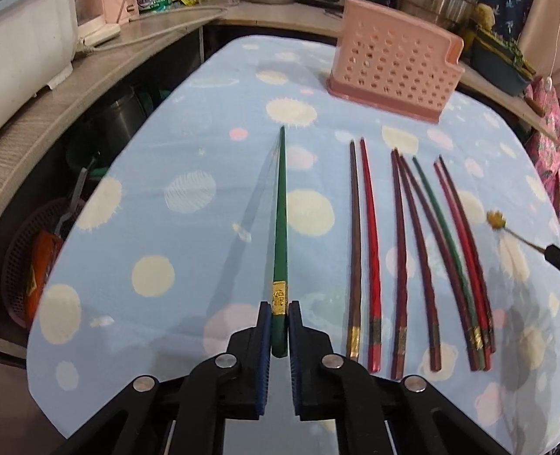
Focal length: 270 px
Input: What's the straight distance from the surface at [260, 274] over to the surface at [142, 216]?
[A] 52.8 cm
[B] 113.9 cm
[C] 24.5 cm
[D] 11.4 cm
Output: D
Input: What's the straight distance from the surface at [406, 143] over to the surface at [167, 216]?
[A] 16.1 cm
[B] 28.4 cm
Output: B
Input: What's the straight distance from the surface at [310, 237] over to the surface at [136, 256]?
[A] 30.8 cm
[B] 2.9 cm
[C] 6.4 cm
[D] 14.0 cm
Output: D
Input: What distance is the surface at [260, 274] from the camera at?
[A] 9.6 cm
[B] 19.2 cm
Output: B
